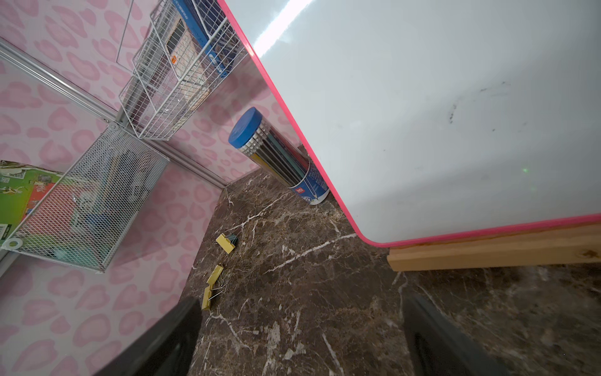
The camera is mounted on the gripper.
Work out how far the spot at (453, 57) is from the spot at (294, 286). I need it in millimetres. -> Around 356 mm
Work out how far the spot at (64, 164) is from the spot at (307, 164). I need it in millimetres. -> Around 708 mm
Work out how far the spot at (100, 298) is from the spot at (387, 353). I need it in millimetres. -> Around 746 mm
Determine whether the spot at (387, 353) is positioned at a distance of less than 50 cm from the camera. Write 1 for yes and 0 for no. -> 1
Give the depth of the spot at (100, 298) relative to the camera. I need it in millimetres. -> Around 584 mm
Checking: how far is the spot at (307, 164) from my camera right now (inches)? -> Around 15.4 in
